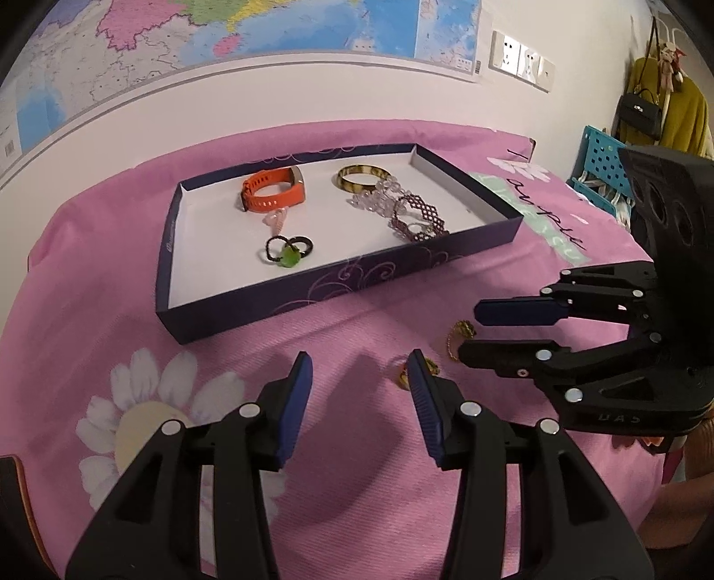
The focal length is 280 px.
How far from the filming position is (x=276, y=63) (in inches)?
10.06

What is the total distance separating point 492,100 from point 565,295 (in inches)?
19.80

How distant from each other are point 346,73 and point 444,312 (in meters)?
0.35

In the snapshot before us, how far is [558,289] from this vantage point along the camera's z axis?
13.4cm

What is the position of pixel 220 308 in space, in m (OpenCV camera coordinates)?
(-0.077, 0.011, 0.138)

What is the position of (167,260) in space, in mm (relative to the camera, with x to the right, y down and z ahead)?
(-133, -19, 157)

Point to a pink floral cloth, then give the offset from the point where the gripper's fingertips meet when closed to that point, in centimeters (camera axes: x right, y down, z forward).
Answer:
(133,249), offset (-21.9, -7.2, 6.8)

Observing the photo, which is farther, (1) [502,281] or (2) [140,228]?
(2) [140,228]

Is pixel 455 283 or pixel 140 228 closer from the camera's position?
pixel 455 283

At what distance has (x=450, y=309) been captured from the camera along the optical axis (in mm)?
177

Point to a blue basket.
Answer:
(602,164)

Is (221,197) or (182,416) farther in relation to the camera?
(221,197)

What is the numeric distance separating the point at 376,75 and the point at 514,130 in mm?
387

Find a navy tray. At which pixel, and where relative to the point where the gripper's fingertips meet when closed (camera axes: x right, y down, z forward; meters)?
(338, 285), offset (-0.012, -0.036, 0.040)

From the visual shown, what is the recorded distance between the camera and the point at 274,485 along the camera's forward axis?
97 mm

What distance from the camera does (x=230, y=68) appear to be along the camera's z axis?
23.4 cm

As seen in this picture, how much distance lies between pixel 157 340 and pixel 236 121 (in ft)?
0.99

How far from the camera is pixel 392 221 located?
0.24 m

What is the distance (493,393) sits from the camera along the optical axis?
0.446ft

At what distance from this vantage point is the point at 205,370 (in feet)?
0.44
